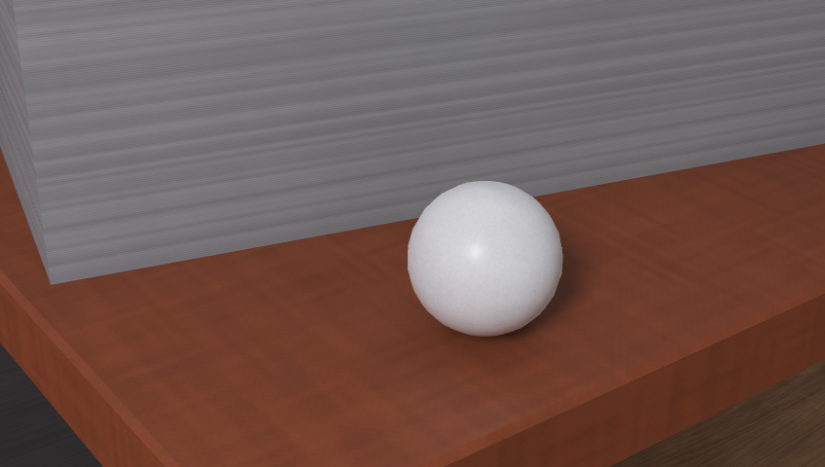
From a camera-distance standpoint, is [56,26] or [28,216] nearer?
[56,26]

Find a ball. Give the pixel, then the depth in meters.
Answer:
(484,258), 0.326 meters

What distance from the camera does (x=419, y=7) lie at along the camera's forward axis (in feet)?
1.26

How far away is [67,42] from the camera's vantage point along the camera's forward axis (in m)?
0.35

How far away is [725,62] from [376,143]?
5.23 inches

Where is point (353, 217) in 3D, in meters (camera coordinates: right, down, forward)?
(-0.019, -0.005, 0.408)

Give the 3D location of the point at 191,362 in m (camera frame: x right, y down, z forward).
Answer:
(-0.059, 0.035, 0.338)

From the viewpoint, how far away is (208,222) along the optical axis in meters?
0.39

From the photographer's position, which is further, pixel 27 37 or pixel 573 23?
pixel 573 23

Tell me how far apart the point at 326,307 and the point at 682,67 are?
159mm

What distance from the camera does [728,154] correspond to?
1.515 ft

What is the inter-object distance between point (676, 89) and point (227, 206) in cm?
16.3

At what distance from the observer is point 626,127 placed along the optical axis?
1.435 ft

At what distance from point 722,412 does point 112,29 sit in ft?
5.01

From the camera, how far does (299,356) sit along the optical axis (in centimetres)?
34.2

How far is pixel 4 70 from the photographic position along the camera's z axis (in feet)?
1.29

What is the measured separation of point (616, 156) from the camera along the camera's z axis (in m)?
0.44

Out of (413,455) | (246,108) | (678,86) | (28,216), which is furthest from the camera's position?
(678,86)
